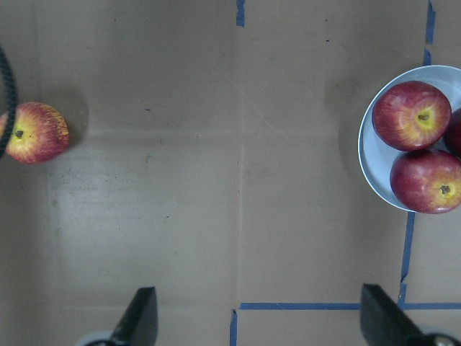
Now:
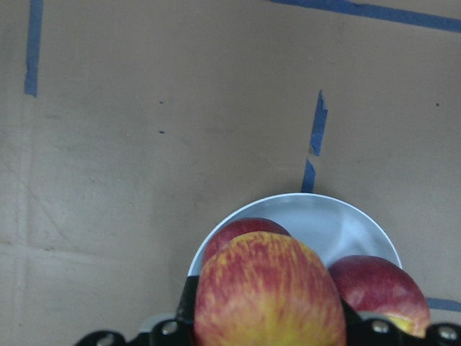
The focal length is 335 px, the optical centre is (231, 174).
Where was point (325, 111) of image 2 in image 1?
[434, 12]
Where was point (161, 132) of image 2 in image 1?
[327, 40]
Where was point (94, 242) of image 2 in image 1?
[286, 124]
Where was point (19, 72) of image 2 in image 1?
[232, 11]
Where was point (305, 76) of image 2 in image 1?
out of view
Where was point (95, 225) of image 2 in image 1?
[286, 112]
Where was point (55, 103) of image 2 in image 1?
[257, 29]
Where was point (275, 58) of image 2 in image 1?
out of view
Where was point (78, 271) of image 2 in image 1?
[276, 147]
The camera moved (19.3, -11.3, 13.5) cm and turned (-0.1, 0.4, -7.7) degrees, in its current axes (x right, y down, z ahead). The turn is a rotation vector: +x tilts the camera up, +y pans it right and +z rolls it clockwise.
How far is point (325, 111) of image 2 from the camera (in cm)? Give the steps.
Same point in image 1: (434, 12)
Lens distortion: small
Without the rotation = (434, 12) rotated by (0.1, -0.4, 7.7) degrees = (451, 40)
Disparity in x = 451 − 325 = 126 px
Pixels from centre = 451 − 231 = 220 px
Depth = (focal length × move right − pixels from centre × move ahead) / disparity = (335 × 19.3 − 220 × 13.5) / 126 = (6465.5 − 2970) / 126 = 3495.5 / 126 = 27.7 cm
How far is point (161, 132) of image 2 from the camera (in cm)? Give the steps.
Same point in image 1: (327, 40)
Lens distortion: small
Without the rotation = (327, 40) rotated by (0.1, -0.4, 7.7) degrees = (342, 54)
Disparity in x = 342 − 161 = 181 px
Pixels from centre = 342 − 231 = 111 px
Depth = (focal length × move right − pixels from centre × move ahead) / disparity = (335 × 19.3 − 111 × 13.5) / 181 = (6465.5 − 1498.5) / 181 = 4967 / 181 = 27.4 cm
